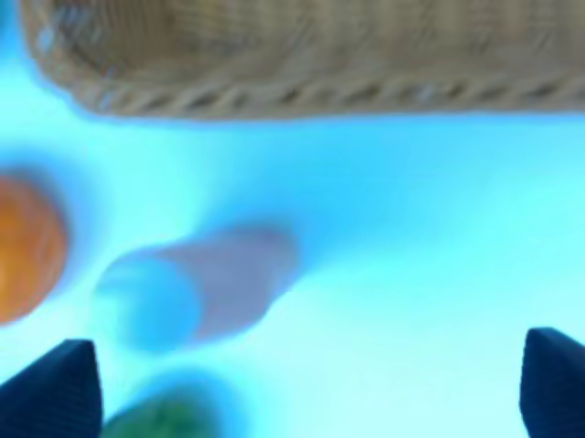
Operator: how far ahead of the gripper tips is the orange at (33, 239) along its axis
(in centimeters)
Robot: That'd be 12.0 cm.
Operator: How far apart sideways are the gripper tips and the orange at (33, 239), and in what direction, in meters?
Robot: Probably 0.115 m left.
